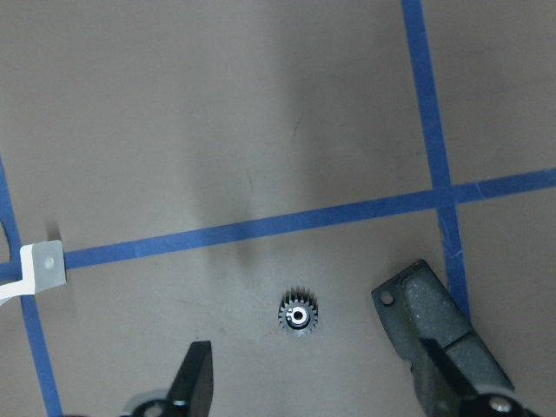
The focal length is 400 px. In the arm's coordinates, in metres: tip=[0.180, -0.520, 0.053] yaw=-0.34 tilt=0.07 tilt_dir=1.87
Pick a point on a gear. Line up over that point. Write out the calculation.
Gear: at (298, 313)
Where the gripper would land: (308, 310)
Error right in the picture ≈ -0.005 m
Error up in the picture ≈ -0.003 m
Picture right, in the arm's axes = (cos(yaw), sin(yaw)) = (cos(-0.34), sin(-0.34)) = (0.943, -0.333)
Picture up, in the arm's axes = (-sin(yaw), cos(yaw)) = (0.333, 0.943)
Move = error right × picture right + error up × picture up = -0.005 × (0.943, -0.333) + (-0.003) × (0.333, 0.943) = (-0.006, -0.001) m
Goal = tip + move = (0.180, -0.520) + (-0.006, -0.001) = (0.174, -0.521) m
Distance to move = √((-0.006)² + (-0.001)²) = 0.006 m
Lined up before the move (within 0.02 m)? 0.006 < 0.02, so yes
